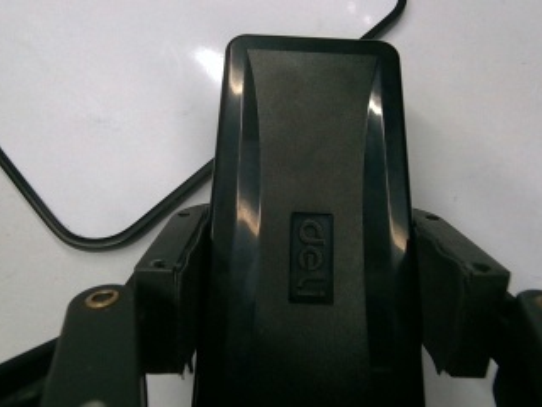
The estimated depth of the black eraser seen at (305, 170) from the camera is 80 mm.
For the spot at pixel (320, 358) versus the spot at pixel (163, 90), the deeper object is the spot at pixel (163, 90).
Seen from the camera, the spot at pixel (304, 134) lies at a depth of 82 mm.
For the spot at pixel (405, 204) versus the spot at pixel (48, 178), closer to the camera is the spot at pixel (405, 204).
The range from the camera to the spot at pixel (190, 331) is 71 mm.
